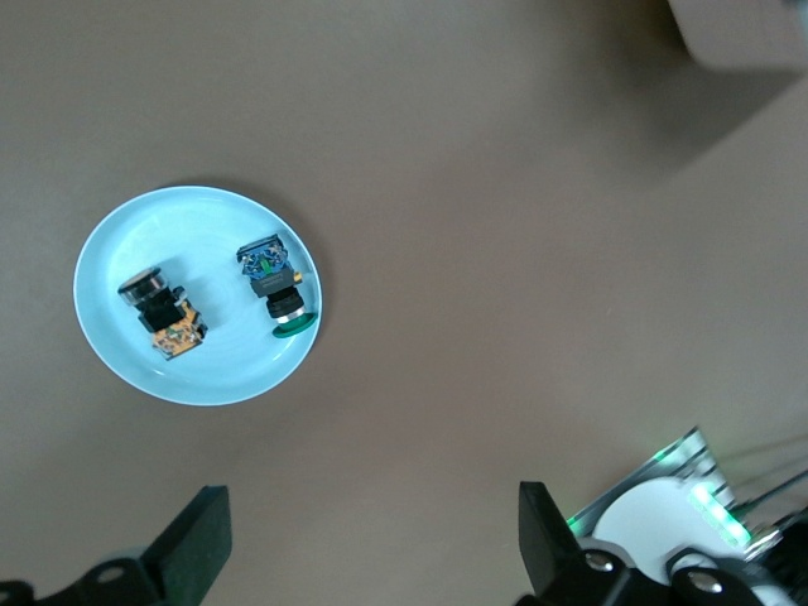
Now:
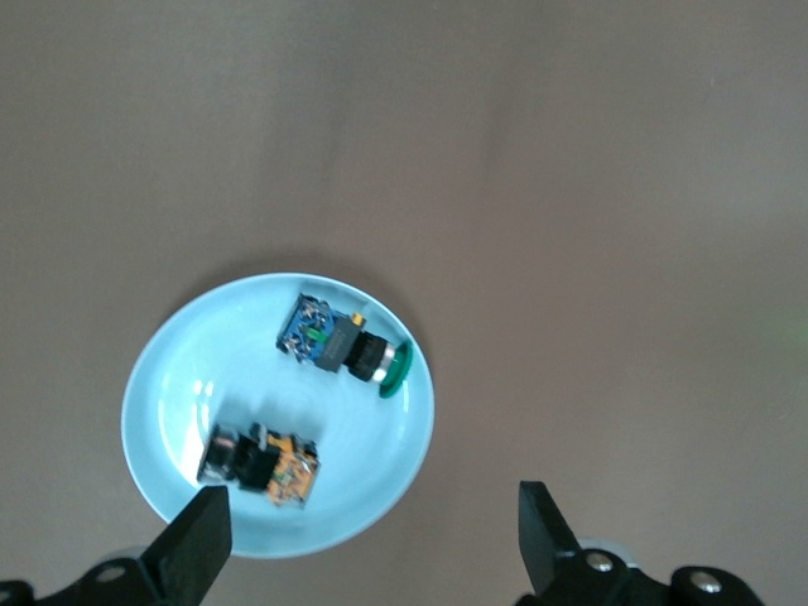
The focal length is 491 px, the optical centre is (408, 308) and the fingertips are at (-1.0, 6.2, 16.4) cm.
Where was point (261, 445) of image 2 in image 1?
[177, 303]
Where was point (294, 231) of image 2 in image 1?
[302, 196]
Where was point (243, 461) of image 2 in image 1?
[157, 303]
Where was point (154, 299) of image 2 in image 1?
[185, 165]
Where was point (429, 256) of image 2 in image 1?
[370, 275]
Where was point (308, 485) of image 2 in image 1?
[183, 349]
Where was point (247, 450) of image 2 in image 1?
[165, 300]
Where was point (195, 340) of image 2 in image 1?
[189, 208]
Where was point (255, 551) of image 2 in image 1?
[112, 365]
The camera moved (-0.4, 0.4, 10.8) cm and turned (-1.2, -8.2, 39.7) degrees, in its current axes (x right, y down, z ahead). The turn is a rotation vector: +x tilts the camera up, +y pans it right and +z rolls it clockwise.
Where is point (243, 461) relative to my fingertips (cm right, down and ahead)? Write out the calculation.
Same point in image 1: (157, 303)
Lens distortion: small
Without the rotation = (157, 303) rotated by (1.2, 8.2, -39.7) degrees = (283, 424)
Parallax in x = 283 - 243 = 40 px
Pixels from centre = 283 - 408 = -125 px
Depth = (focal length * move right - pixels from centre * move ahead) / parallax = (491 * (-0.4) - (-125) * 10.8) / 40 = (-196.4 - (-1350)) / 40 = 1153.6 / 40 = 28.8 cm
Right of the camera ~ -9.8 cm
Down from the camera ~ 9.1 cm
From the fingertips = (right, down, depth) - fingertips = (-9.8, 9.1, 28.8) - (-1.0, 6.2, 16.4) = (-8.8, 2.9, 12.4) cm
Between the fingers? no
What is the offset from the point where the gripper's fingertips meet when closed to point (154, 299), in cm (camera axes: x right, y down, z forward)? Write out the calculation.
Same point in image 1: (185, 165)
Lens distortion: small
Without the rotation = (185, 165) rotated by (1.2, 8.2, -39.7) degrees = (220, 307)
Parallax in x = 220 - 154 = 66 px
Pixels from centre = 220 - 408 = -188 px
Depth = (focal length * move right - pixels from centre * move ahead) / parallax = (491 * (-0.4) - (-188) * 10.8) / 66 = (-196.4 - (-2030.4)) / 66 = 1834 / 66 = 27.8 cm
Right of the camera = (x - centre x) * depth / focal length = (154 - 408) * 27.8 / 491 = -14.4 cm
Down from the camera = (y - centre y) * depth / focal length = (299 - 308) * 27.8 / 491 = -0.5 cm
From the fingertips = (right, down, depth) - fingertips = (-14.4, -0.5, 27.8) - (-1.0, 6.2, 16.4) = (-13.4, -6.7, 11.4) cm
Between the fingers? no
